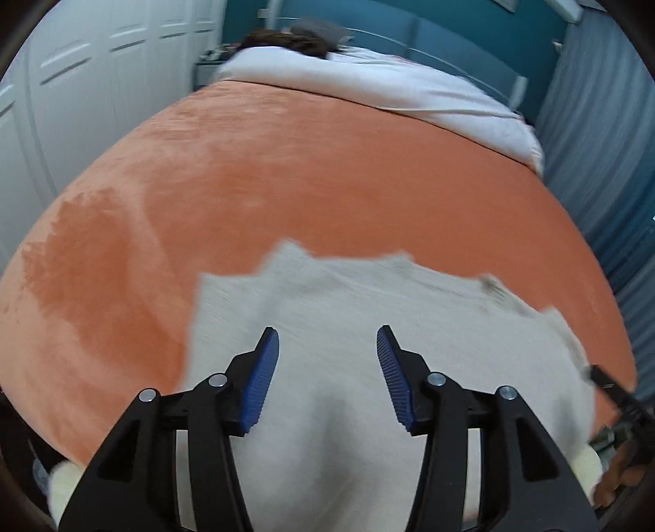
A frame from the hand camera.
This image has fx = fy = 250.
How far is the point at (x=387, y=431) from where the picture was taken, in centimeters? Around 16.6 centimeters.
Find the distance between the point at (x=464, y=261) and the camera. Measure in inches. 13.1 inches, roughly.
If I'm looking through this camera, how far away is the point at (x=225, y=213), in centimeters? Depth: 28.4 centimeters.
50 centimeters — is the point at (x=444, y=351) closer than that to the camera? Yes
